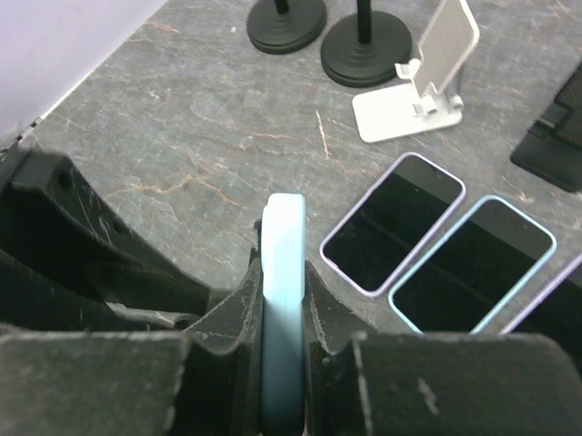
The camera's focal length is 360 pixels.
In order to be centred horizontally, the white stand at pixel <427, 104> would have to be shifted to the left.
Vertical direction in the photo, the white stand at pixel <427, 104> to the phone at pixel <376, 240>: down.
